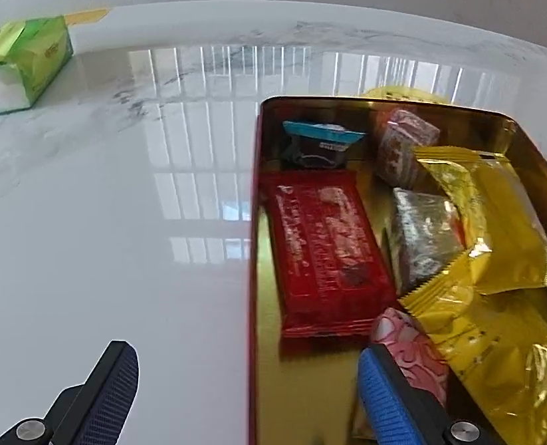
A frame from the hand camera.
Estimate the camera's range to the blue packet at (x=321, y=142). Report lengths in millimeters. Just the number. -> 230
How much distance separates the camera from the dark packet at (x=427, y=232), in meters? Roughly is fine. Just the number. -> 0.19
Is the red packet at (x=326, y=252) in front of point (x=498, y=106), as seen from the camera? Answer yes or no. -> yes
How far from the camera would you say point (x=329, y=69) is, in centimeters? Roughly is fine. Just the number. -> 38
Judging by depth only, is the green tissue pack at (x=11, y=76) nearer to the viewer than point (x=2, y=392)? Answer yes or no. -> no
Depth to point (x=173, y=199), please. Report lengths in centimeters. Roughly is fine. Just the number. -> 25
